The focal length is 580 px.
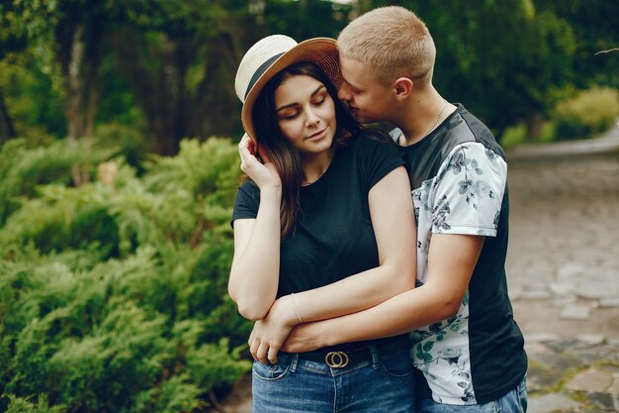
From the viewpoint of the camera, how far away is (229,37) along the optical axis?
11.6m

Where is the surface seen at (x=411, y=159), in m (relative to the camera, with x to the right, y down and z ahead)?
(0.34, -0.15, 1.92)

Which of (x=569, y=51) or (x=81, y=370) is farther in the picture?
(x=569, y=51)

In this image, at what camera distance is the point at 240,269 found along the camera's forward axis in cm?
188

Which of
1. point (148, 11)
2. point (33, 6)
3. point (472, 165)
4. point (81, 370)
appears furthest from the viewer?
point (148, 11)

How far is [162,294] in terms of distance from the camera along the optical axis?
382 cm

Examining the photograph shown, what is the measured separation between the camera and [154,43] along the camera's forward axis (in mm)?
15688

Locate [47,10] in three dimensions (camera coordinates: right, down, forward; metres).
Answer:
(-2.82, -2.11, 6.26)

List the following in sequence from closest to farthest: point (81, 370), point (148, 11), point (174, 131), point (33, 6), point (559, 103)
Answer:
point (81, 370) → point (33, 6) → point (148, 11) → point (174, 131) → point (559, 103)

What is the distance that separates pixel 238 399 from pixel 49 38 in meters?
5.14

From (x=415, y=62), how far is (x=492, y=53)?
1082 cm

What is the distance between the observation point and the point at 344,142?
2.06m

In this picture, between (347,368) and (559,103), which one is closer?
(347,368)

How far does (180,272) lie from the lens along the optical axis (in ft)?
12.7

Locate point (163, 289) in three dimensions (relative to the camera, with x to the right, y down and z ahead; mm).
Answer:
(-966, 550, 3846)

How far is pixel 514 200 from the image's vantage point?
12.4m

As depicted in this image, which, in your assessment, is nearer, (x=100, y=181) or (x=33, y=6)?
(x=100, y=181)

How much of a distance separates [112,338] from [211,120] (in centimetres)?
1111

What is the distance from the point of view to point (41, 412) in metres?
2.71

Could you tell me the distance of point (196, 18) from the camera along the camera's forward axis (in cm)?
1070

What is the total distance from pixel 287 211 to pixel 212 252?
2.31 metres

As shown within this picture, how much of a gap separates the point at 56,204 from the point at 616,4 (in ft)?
31.3

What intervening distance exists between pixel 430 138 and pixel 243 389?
2903mm
